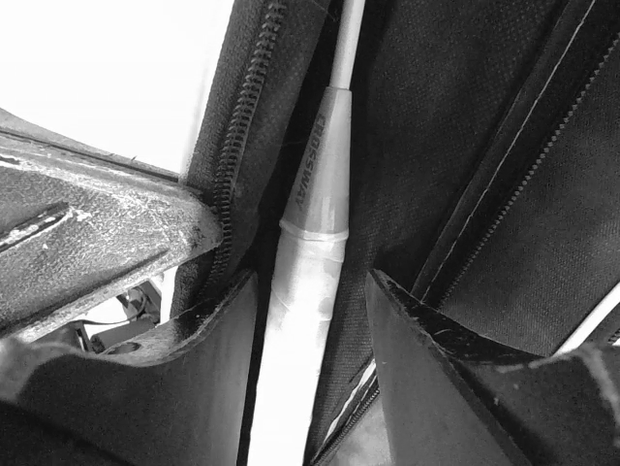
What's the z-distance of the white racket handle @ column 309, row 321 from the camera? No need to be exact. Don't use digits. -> One hundred thirty-five millimetres
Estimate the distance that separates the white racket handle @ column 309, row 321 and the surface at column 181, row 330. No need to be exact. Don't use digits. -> Fifty-six millimetres
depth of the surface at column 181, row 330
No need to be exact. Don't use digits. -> Eighty-seven millimetres
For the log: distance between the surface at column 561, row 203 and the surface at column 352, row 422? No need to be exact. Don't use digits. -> One hundred twenty-nine millimetres
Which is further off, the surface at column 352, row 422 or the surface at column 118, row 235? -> The surface at column 352, row 422
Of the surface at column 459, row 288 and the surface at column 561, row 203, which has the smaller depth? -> The surface at column 561, row 203
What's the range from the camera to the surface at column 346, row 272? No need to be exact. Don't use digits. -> One hundred forty-three millimetres
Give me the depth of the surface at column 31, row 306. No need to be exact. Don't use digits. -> Ninety-seven millimetres
